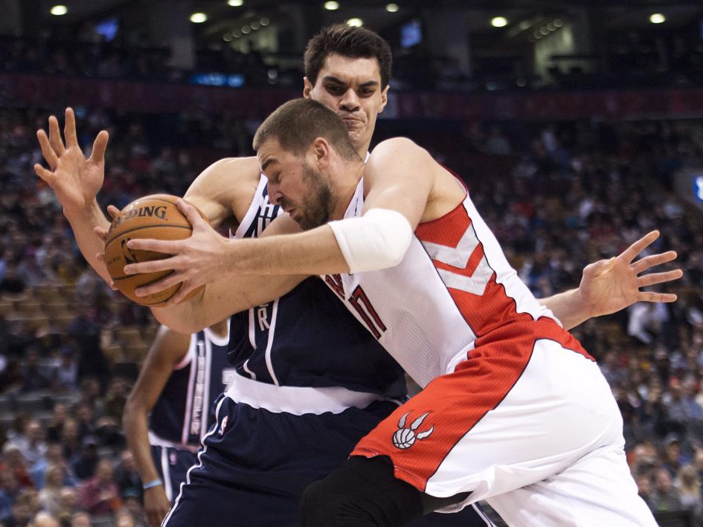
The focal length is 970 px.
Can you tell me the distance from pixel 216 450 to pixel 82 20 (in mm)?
22633

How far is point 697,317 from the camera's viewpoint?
16513 mm

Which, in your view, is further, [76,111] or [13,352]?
[76,111]

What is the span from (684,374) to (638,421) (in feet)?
6.74

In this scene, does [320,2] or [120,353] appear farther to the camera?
[320,2]

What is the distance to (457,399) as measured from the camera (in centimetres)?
290

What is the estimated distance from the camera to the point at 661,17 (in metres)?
27.8

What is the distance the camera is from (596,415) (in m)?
2.98

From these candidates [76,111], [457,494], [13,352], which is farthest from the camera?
[76,111]

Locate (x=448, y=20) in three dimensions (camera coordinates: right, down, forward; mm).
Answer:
(2559, -6436, 25733)

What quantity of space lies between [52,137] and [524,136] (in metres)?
21.8

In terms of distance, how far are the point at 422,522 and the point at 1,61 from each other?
17.5 m

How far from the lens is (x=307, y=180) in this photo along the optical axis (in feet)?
10.4

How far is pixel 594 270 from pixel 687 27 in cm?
2686

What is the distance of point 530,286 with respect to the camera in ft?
51.1

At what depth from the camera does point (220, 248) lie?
272 centimetres

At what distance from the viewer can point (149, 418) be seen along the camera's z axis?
550cm

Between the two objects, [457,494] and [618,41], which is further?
[618,41]

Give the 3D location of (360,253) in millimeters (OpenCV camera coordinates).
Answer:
(25, -28, 2766)

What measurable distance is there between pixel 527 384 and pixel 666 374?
463 inches

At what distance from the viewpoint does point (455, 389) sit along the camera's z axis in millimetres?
2932

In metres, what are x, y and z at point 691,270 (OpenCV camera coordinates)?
(6.32, 0.14, 18.08)

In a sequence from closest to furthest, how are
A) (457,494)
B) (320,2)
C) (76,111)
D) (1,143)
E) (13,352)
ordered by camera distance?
(457,494), (13,352), (1,143), (76,111), (320,2)
